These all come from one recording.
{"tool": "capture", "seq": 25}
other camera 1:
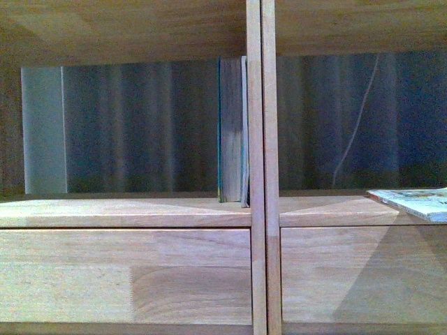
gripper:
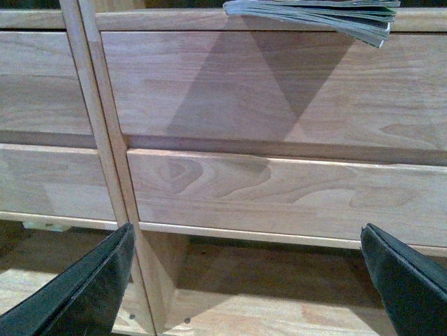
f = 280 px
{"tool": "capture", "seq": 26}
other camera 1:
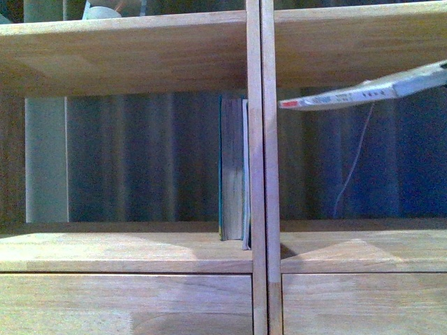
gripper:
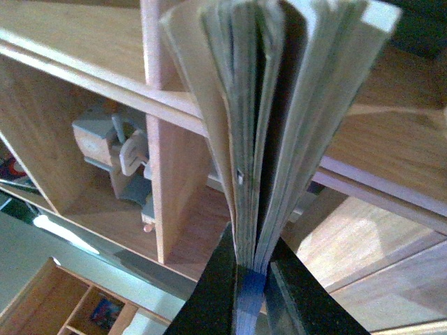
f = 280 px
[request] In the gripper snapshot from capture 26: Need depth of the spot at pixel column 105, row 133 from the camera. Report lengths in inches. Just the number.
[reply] 18.8
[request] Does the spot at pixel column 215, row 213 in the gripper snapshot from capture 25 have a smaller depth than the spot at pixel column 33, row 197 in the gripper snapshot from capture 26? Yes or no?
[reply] yes
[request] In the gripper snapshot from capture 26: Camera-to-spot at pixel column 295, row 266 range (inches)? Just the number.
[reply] 2.9
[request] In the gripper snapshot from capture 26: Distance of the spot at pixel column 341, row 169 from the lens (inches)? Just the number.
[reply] 10.1
